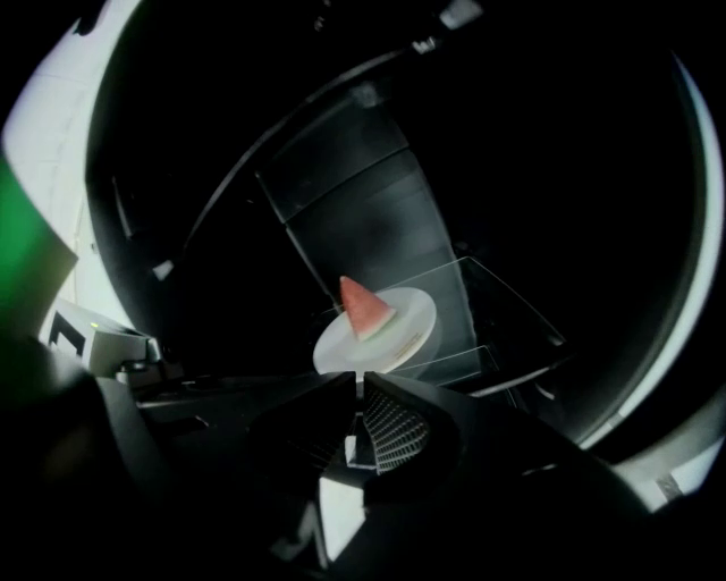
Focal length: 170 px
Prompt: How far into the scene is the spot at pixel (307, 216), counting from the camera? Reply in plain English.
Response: Roughly 323 mm.

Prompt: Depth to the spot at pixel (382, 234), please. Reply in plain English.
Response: About 316 mm.

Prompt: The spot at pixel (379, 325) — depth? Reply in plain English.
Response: It's about 189 mm away.

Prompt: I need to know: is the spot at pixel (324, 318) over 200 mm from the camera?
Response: Yes.

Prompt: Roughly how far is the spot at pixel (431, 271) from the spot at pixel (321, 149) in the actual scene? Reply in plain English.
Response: Around 314 mm, point to point.

